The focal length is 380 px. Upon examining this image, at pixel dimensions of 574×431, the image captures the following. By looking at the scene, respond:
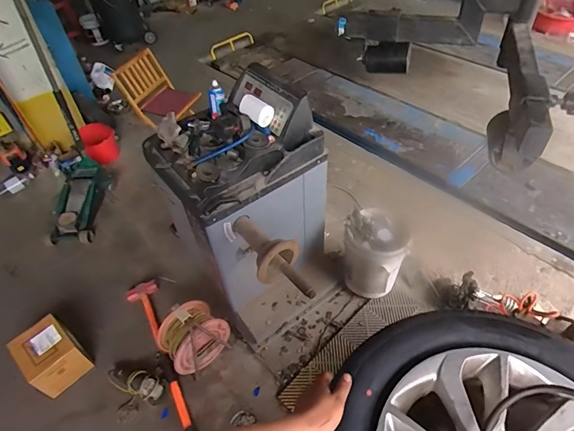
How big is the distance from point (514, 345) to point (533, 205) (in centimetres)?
172.6

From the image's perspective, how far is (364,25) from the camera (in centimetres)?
107.3

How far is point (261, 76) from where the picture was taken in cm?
152.9

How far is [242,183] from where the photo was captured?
1313 mm

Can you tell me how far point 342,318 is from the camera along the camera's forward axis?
5.850 feet

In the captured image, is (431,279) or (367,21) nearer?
(367,21)

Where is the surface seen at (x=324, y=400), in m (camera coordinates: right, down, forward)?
(0.062, 0.310, 0.630)

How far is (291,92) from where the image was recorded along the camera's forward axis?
1.417 metres

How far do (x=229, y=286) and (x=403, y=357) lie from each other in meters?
0.936

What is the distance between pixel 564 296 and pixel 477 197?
72.1 cm

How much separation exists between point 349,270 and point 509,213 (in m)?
1.123

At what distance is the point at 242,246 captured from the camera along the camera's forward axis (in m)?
1.450

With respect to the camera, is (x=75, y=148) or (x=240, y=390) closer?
(x=240, y=390)

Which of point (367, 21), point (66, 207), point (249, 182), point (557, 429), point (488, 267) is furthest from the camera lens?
point (66, 207)

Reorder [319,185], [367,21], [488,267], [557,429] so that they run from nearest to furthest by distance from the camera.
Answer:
[557,429] < [367,21] < [319,185] < [488,267]

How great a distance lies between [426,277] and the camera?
1.974 meters

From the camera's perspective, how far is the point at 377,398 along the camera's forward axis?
713 mm

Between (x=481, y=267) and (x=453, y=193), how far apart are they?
0.572 m

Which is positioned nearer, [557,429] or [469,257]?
[557,429]

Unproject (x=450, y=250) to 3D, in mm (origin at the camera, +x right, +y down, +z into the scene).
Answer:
(887, 191, 2043)

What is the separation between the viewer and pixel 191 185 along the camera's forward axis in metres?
1.287

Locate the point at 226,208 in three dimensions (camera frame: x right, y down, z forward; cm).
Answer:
(-20.7, -2.3, 128.7)

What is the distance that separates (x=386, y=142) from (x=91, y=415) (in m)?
2.310
